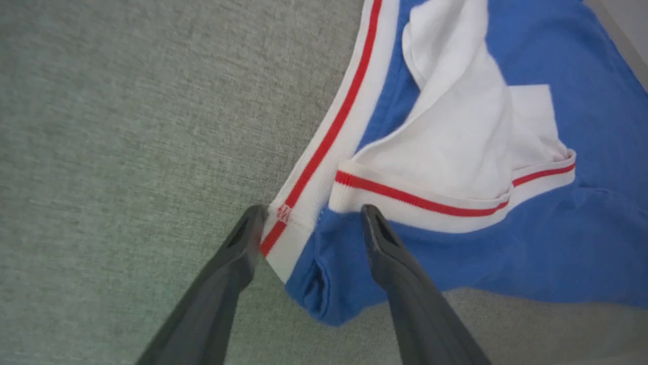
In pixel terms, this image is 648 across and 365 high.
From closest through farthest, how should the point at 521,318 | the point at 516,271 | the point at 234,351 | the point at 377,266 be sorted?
the point at 377,266 < the point at 234,351 < the point at 516,271 < the point at 521,318

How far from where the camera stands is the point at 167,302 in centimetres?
9.2

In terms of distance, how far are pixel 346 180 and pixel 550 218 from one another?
0.158 metres

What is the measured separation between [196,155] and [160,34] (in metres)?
0.045

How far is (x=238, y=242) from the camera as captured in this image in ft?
0.266

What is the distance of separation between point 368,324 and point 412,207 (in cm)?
6.7

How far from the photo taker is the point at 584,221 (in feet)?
0.567

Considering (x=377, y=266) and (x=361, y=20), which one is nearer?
(x=377, y=266)

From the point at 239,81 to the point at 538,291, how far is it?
0.220 m

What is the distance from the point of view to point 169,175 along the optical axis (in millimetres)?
89

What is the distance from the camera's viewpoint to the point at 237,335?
0.105 meters

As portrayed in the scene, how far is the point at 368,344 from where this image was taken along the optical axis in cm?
13.0

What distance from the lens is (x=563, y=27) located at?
0.158 metres

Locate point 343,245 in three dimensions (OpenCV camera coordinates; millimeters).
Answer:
(9, 29, 106)

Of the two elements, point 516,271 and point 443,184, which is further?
point 516,271

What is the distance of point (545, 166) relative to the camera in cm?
13.5

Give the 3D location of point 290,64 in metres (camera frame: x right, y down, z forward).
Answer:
(-0.013, -0.046, 0.103)

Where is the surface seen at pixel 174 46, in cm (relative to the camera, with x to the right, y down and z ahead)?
(-5.3, -4.7, 8.9)

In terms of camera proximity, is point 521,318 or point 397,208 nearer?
point 397,208

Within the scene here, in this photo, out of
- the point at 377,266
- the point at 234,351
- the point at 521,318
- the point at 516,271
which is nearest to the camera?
the point at 377,266

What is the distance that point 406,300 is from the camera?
0.216 feet

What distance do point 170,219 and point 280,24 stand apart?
0.286ft

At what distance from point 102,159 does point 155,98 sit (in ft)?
0.090
